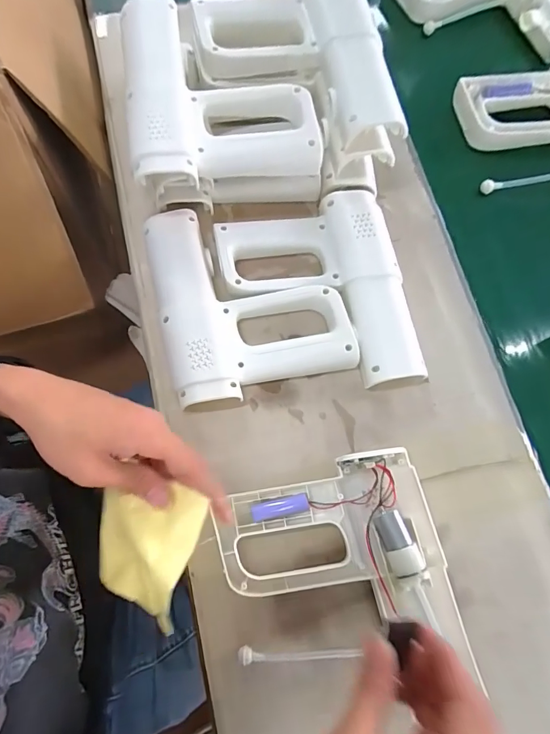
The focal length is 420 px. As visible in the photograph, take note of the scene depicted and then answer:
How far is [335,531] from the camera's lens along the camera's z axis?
1.234 feet

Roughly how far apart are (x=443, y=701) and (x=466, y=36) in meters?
0.721

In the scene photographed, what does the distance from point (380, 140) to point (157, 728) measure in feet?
2.267

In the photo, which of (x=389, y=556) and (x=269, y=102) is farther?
(x=269, y=102)

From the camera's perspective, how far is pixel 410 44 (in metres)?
0.603

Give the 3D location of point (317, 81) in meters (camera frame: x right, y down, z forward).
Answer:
(0.042, -0.301, 0.471)

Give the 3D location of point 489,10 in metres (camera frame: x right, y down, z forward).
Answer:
(0.263, -0.440, 0.575)

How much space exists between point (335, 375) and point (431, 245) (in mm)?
174

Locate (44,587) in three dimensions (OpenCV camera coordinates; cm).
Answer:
(-21.1, 20.2, 35.1)

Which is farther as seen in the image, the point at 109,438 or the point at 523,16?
the point at 523,16

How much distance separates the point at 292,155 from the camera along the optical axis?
0.411m

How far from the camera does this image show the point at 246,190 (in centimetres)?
46.6

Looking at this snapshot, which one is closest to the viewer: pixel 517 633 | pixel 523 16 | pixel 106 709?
pixel 517 633

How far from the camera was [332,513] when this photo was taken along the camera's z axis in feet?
1.209

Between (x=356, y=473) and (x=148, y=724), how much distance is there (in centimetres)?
38.8

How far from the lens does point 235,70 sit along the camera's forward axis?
45.0cm

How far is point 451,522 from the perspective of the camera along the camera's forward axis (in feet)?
1.271

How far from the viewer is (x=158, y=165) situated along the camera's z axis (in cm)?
38.1

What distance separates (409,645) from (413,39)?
2.304 ft

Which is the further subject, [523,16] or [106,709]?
[523,16]

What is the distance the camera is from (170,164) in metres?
0.381

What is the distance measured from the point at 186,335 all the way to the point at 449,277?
27.9 cm

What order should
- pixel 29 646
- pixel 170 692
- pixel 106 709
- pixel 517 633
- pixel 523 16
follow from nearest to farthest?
pixel 29 646
pixel 517 633
pixel 106 709
pixel 170 692
pixel 523 16
